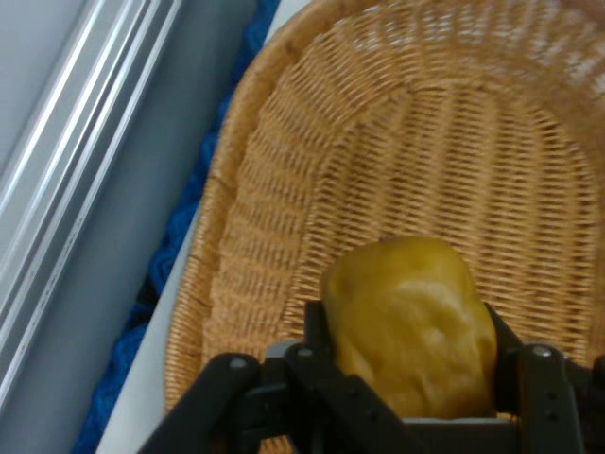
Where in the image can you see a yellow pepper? (410, 326)
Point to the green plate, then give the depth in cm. I can't answer that: there isn't a green plate in the photo.
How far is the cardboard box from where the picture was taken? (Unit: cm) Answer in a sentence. I can't find the cardboard box in this picture.
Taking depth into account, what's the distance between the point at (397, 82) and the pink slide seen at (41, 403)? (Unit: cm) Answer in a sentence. I can't see the pink slide here.
